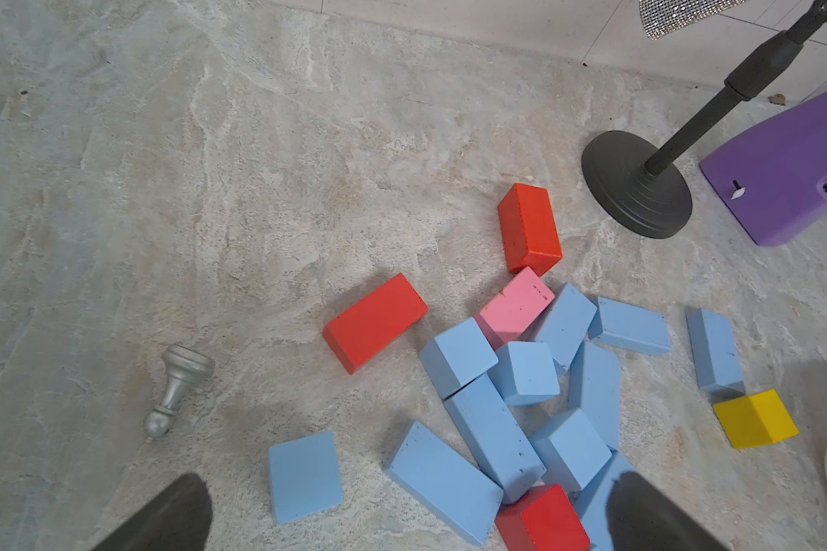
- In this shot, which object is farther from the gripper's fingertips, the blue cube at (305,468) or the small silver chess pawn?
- The small silver chess pawn.
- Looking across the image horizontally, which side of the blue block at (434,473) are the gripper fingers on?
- Left.
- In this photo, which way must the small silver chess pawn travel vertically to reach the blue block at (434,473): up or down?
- Down.
